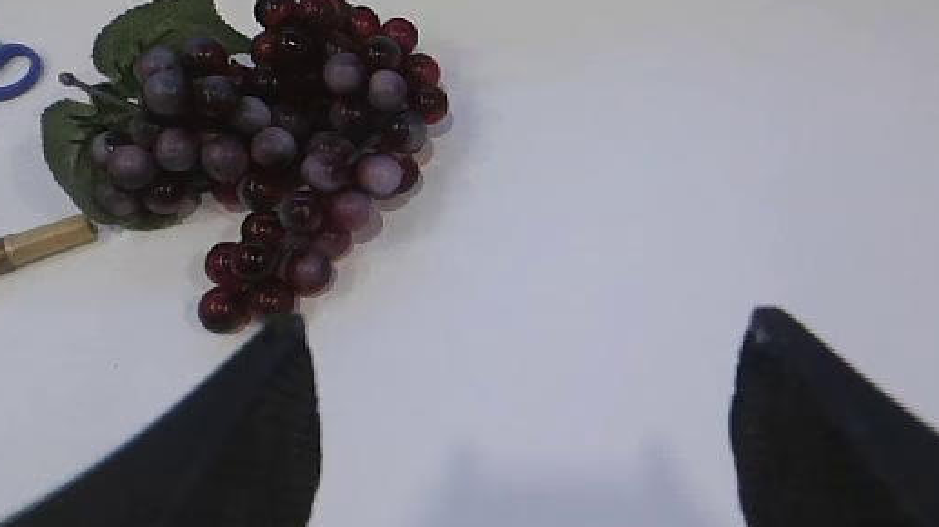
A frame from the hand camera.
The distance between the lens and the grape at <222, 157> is 15 inches.
